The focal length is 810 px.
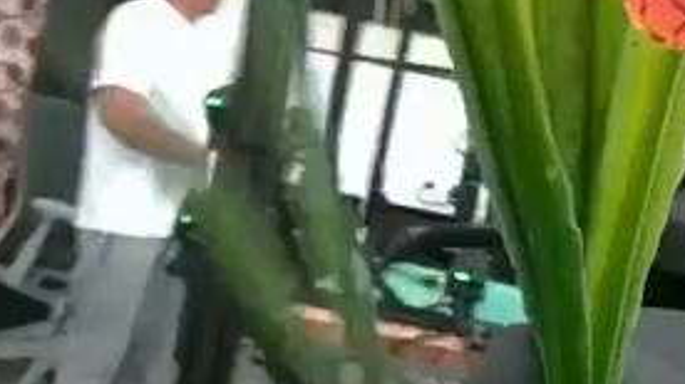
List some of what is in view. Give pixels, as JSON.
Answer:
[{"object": "white shirt", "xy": [135, 189]}]

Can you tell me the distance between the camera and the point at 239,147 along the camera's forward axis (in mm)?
619

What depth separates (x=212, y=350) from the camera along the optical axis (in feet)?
2.06

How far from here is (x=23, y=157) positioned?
386.3 centimetres

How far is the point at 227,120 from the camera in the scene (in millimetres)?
624

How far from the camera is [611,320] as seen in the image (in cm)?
8.7

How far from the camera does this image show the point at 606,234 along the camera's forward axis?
86mm

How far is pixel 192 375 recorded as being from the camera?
631 mm

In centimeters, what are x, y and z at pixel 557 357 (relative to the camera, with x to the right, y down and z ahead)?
(2.4, 1.8, 8.6)

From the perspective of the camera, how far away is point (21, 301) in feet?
12.41
